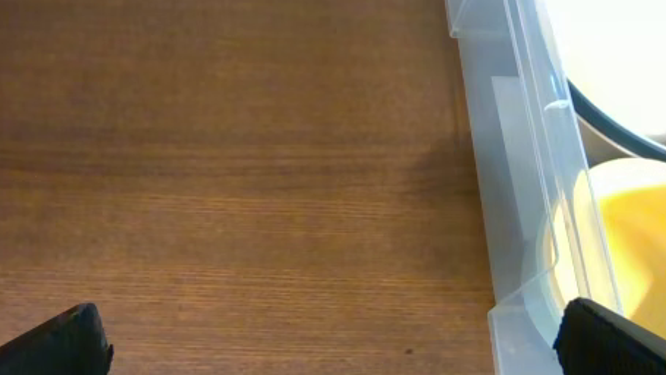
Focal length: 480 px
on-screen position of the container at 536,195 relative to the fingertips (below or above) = above
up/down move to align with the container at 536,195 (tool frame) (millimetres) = down by 35
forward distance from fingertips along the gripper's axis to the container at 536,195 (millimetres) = 112
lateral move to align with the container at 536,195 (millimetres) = right by 89
